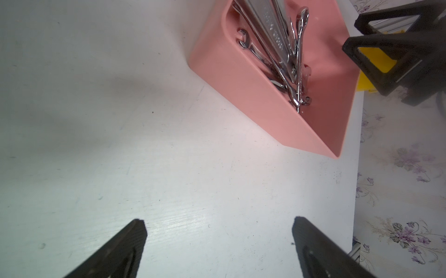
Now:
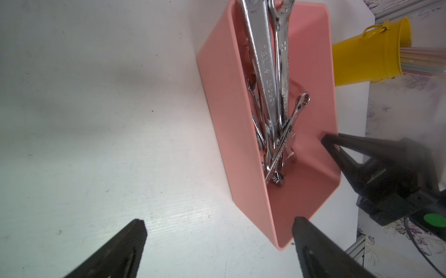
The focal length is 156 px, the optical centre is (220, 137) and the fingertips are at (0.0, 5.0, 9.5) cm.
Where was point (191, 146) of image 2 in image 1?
[192, 151]
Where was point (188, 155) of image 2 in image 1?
[188, 160]
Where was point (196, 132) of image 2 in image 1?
[198, 136]
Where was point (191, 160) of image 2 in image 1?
[192, 166]
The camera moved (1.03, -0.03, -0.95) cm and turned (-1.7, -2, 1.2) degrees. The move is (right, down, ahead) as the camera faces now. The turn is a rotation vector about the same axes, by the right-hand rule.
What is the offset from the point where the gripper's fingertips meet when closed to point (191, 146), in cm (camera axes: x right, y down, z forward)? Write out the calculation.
Match in image 1: (192, 151)
Lens distortion: small
Without the rotation = (192, 151) rotated by (1.7, 2, -1.2) degrees = (198, 147)
Shift in x = 198 - 191 = 7 px, too small to triangulate
Estimated depth ≈ 19.6 cm
Right of the camera = (x - centre x) × depth / focal length = (191 - 220) × 19.6 / 156 = -3.6 cm
Down from the camera = (y - centre y) × depth / focal length = (146 - 137) × 19.6 / 156 = 1.1 cm
Offset = (right, down, depth) - fingertips = (-3.6, 1.1, 19.6) - (0.0, 5.0, 9.5) = (-3.6, -3.9, 10.1) cm
If I closed now, would that point be between the fingertips? no
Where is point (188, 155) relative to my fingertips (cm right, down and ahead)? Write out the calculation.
Match in image 1: (188, 160)
Lens distortion: small
Without the rotation = (188, 160) rotated by (1.7, 2, -1.2) degrees = (194, 156)
Shift in x = 194 - 188 = 6 px, too small to triangulate
Estimated depth ≈ 19.4 cm
Right of the camera ≈ -4.1 cm
Down from the camera ≈ 2.1 cm
Offset = (right, down, depth) - fingertips = (-4.1, 2.1, 19.4) - (0.0, 5.0, 9.5) = (-4.1, -2.9, 9.9) cm
If I closed now, would that point be between the fingertips? no
